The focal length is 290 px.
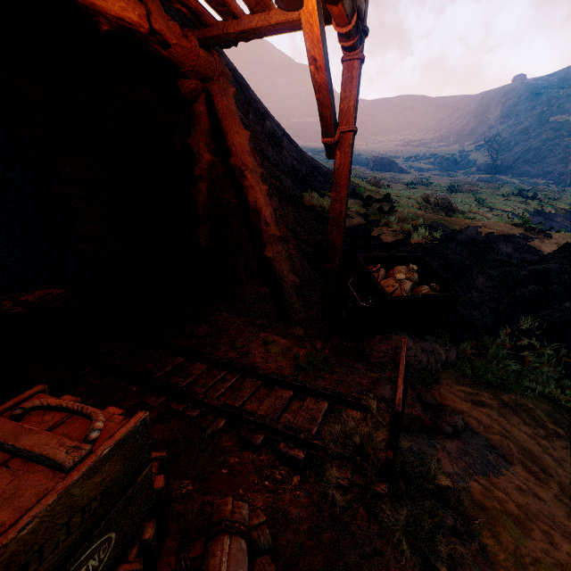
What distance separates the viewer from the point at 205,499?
2117mm

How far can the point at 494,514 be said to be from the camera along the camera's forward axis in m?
2.29

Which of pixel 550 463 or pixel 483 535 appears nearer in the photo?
pixel 483 535

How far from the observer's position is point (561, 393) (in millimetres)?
4250

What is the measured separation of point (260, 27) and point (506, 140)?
70102 mm

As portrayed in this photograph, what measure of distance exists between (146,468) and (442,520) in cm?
222

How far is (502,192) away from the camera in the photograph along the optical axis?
2470cm

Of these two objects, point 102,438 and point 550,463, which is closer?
point 102,438

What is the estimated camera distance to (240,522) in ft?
5.28

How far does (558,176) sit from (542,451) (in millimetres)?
53154

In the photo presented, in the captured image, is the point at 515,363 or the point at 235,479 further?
the point at 515,363

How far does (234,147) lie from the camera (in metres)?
4.75

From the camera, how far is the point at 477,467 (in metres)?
2.80

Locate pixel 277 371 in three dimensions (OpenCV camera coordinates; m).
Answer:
(-0.10, 1.14, 3.77)

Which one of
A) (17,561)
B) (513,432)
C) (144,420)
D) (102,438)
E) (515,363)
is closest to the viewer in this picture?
(17,561)

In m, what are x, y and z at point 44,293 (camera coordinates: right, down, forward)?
(-5.12, 0.16, 6.06)

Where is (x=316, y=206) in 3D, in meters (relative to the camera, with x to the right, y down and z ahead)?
(0.73, -1.88, 6.81)

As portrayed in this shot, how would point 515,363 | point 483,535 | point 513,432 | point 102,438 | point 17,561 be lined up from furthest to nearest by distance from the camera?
1. point 515,363
2. point 513,432
3. point 483,535
4. point 102,438
5. point 17,561

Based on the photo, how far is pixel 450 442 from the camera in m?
3.00

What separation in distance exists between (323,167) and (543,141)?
5825 centimetres

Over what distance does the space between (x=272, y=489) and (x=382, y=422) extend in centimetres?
110

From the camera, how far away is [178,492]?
2.13 metres

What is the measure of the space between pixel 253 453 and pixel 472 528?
1785mm
